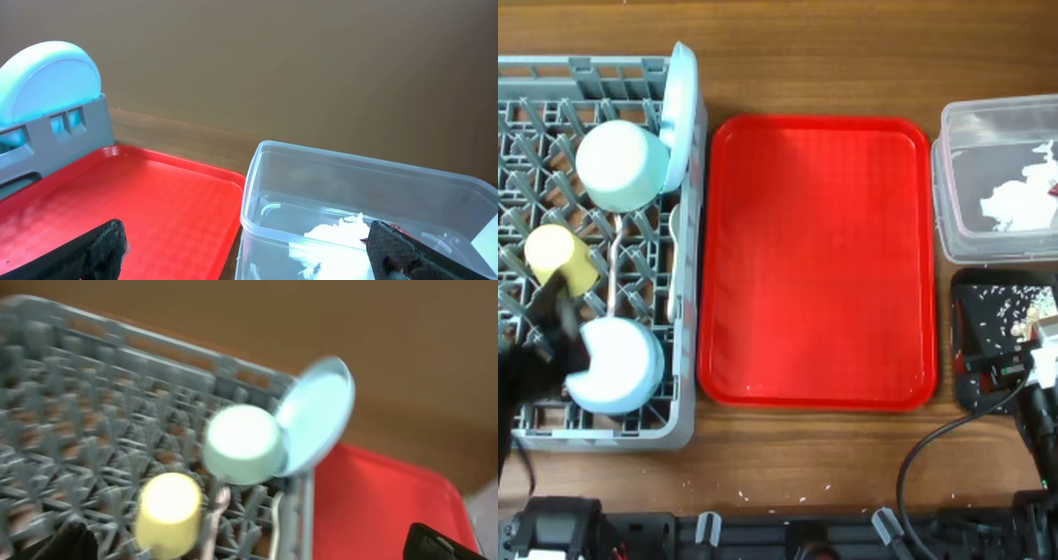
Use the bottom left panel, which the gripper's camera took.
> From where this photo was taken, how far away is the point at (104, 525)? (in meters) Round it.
0.38 meters
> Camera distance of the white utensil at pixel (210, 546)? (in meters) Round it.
0.38 meters
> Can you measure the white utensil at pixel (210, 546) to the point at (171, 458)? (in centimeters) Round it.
15 centimeters
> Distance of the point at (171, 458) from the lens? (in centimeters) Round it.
47 centimeters
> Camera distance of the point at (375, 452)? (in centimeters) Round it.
61 centimeters
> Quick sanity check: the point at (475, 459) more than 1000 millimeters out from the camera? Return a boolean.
false
